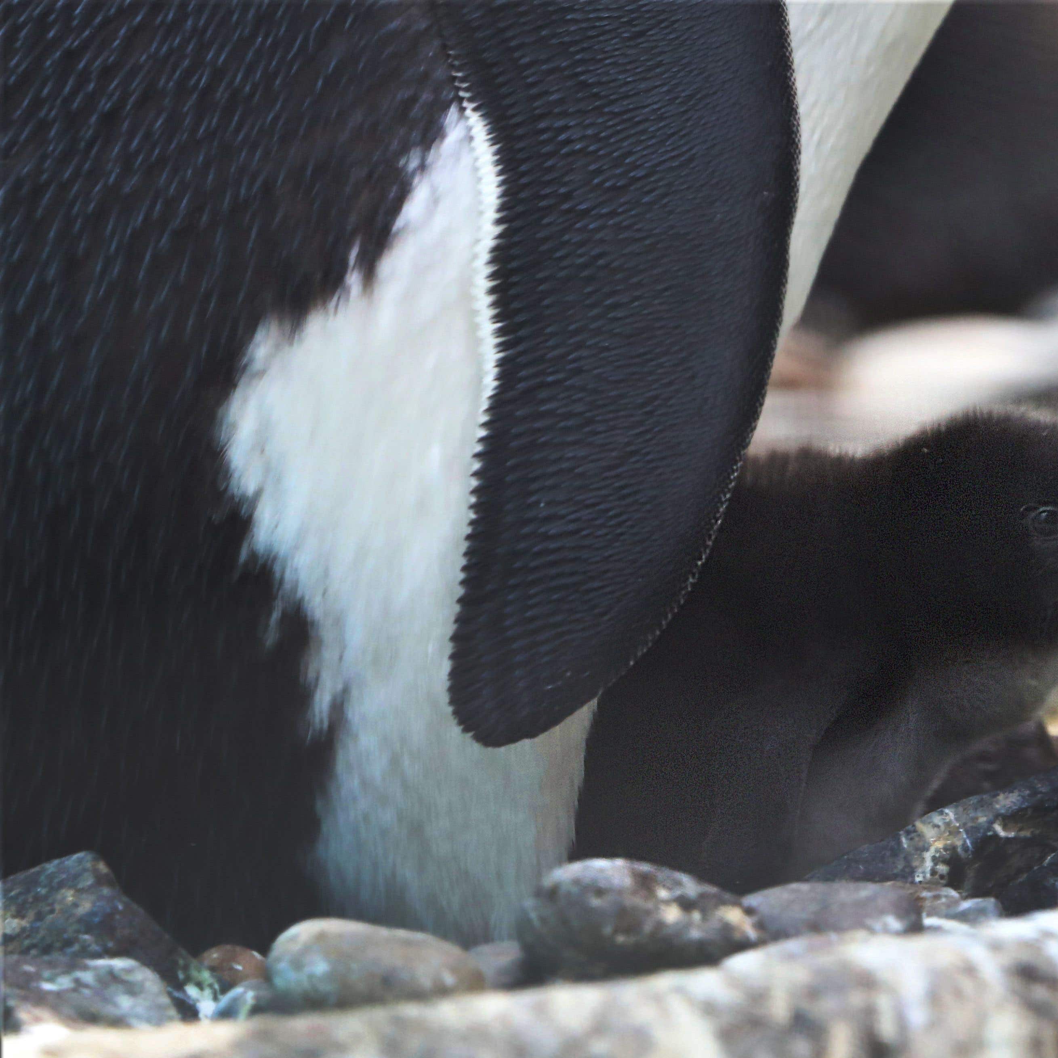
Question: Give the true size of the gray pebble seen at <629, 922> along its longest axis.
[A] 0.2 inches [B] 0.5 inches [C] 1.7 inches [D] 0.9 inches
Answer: [C]

